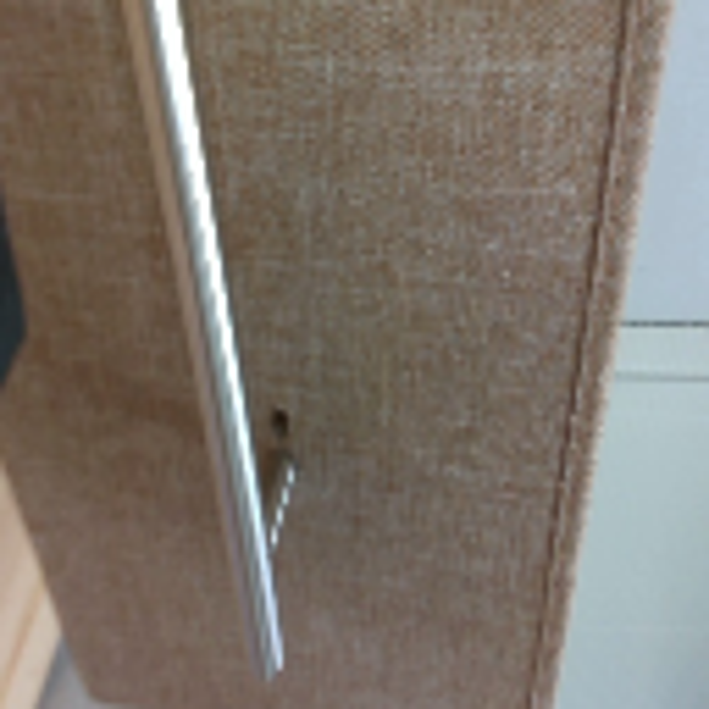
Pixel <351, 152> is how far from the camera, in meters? ~0.168m
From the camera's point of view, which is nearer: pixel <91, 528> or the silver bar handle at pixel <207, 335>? the silver bar handle at pixel <207, 335>
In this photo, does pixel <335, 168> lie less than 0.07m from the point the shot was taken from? no
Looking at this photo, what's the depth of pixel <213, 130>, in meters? ~0.172m
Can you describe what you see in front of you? A woven, fabric-like panel fills most of the view, with a shiny metal bar handle running down it and a small dark hole near the handle's mount. A seam runs along the panel's right side, and pale, flat surfaces with a horizontal gap are visible beyond it. A bit of light wood-like material shows at the lower left.
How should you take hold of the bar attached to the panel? Close the gripper across the bar's narrow width
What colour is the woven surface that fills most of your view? Brown
